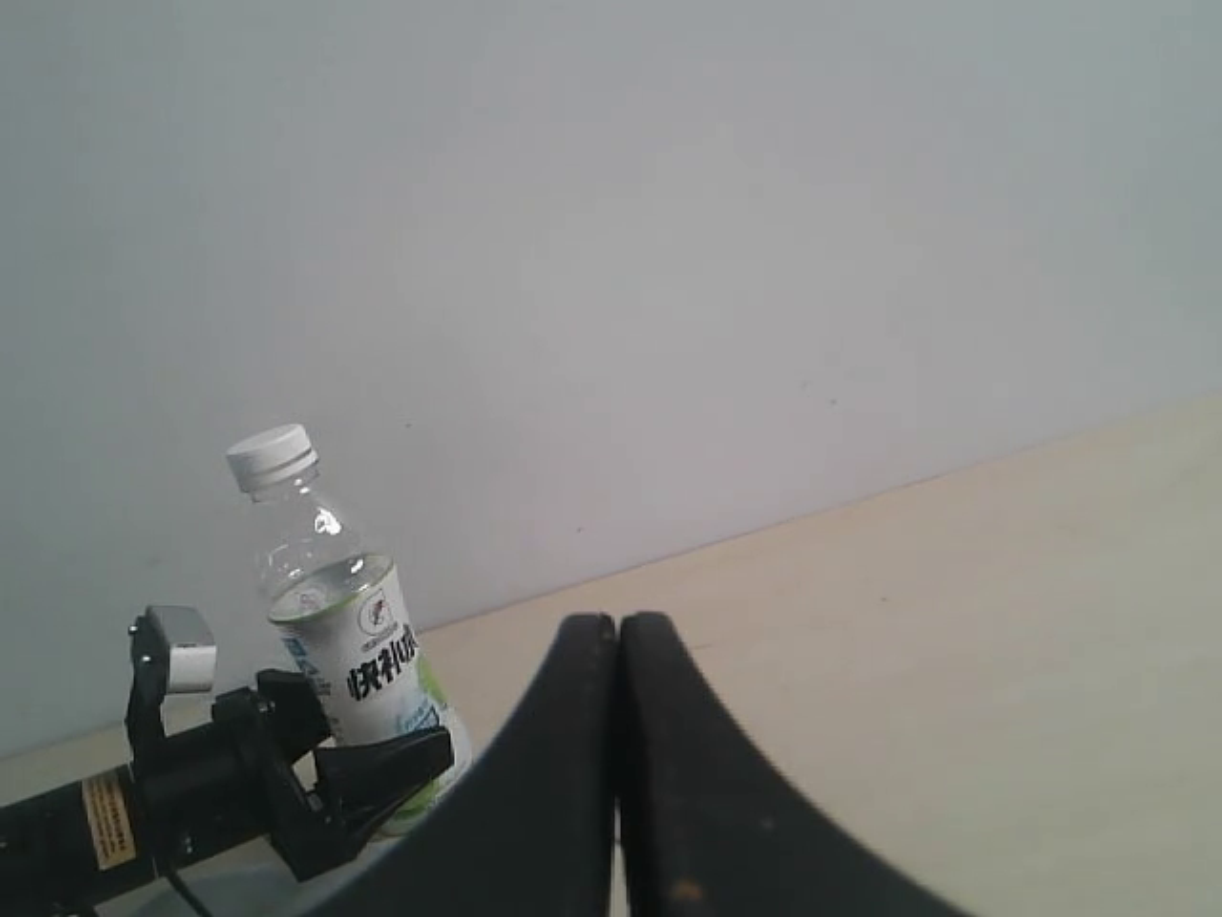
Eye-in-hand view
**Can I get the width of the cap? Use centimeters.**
about 3.6 cm

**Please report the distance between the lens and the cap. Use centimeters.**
about 44.7 cm

